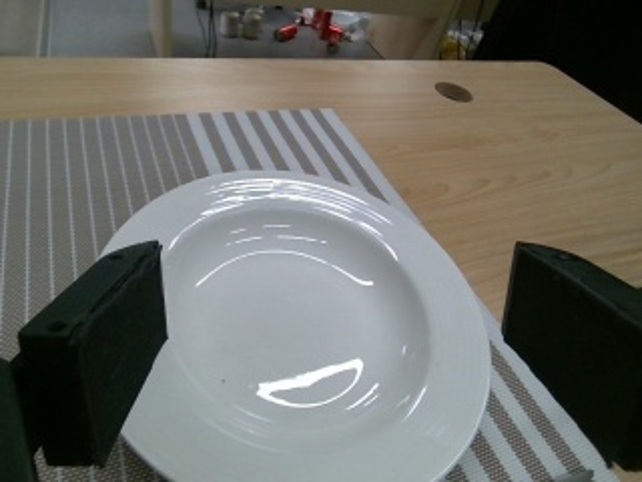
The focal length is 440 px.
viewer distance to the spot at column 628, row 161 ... 50.7 centimeters
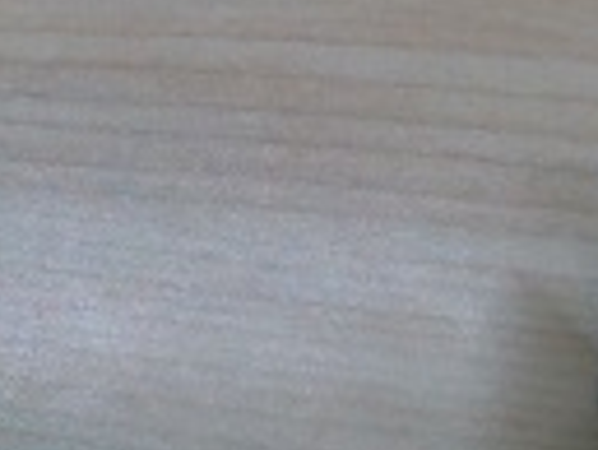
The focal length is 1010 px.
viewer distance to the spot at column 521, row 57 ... 15.4 centimeters
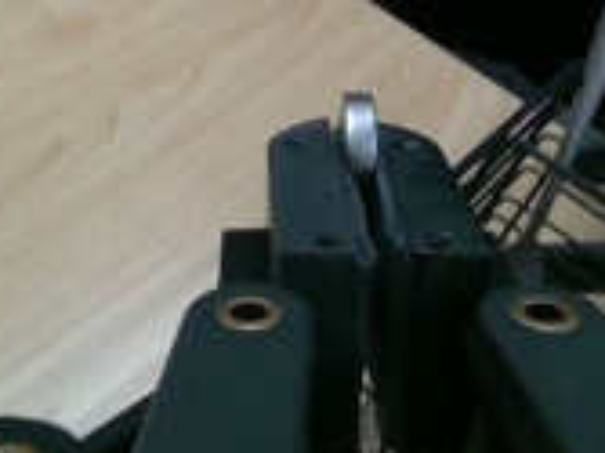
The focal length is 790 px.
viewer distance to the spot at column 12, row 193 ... 32.3 centimeters
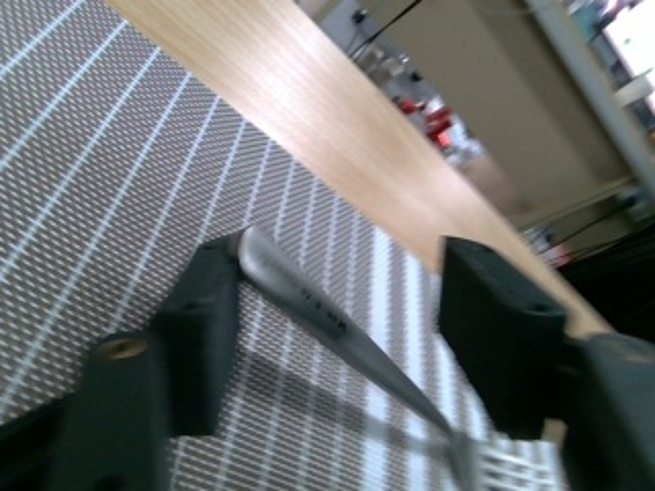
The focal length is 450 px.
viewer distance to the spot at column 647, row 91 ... 154.0 centimeters
